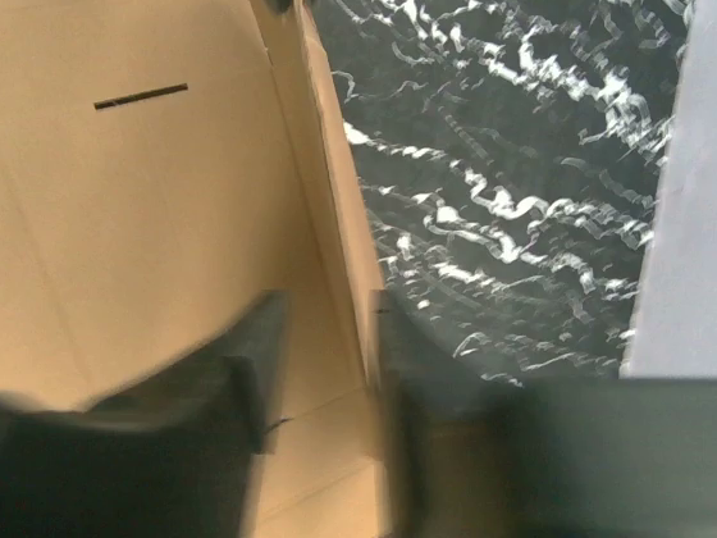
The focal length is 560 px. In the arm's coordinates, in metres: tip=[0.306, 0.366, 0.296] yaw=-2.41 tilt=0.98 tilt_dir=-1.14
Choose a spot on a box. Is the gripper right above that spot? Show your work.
Box: pixel (106, 223)
Going straight down, the gripper lands at: (184, 274)
Error right in the image ≈ -0.051 m
Error up in the image ≈ 0.035 m
Image right, in the arm's axes = (cos(yaw), sin(yaw)) = (cos(-2.41), sin(-2.41)) = (-0.744, -0.668)
Image up, in the arm's axes = (-sin(yaw), cos(yaw)) = (0.668, -0.744)
Move = error right × image right + error up × image up = -0.051 × (-0.744, -0.668) + 0.035 × (0.668, -0.744) = (0.061, 0.008) m
Goal = tip + move = (0.306, 0.366) + (0.061, 0.008) = (0.367, 0.374) m
Distance to move = √(0.061² + 0.008²) = 0.062 m
Lined up (within 0.02 m)? 0.062 ≥ 0.02, so no
